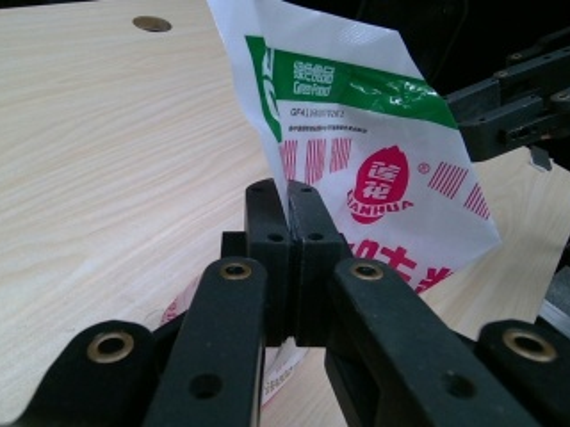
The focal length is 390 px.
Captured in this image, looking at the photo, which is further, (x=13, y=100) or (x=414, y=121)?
(x=13, y=100)

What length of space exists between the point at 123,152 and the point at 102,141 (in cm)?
2.2

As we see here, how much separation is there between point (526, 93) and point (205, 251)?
0.218 m

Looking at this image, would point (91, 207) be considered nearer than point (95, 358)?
No

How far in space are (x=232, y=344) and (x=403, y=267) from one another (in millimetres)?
112

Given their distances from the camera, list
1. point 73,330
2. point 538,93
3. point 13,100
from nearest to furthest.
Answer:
point 73,330
point 538,93
point 13,100

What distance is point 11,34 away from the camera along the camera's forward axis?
1.259ft

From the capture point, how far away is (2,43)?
36.7cm

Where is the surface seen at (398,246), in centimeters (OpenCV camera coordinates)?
(4.2, 1.2, 14.9)

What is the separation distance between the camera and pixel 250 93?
0.281 ft

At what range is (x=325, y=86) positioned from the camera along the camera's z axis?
0.112 m

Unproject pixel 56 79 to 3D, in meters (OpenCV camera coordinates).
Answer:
(-0.219, -0.129, 0.352)

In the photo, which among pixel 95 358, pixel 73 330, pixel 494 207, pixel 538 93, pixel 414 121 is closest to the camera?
pixel 95 358

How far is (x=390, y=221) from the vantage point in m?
0.144

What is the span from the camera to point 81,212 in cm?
25.6

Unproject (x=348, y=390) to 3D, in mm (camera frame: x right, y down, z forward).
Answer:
(11, 32, 71)

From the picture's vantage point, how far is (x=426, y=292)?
0.295 metres

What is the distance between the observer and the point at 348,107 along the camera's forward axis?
0.395 feet

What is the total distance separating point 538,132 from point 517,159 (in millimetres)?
327

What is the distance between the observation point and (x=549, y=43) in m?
0.236

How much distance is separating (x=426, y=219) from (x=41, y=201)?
0.244 m

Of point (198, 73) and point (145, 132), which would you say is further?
point (198, 73)

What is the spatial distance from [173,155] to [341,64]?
23.8cm
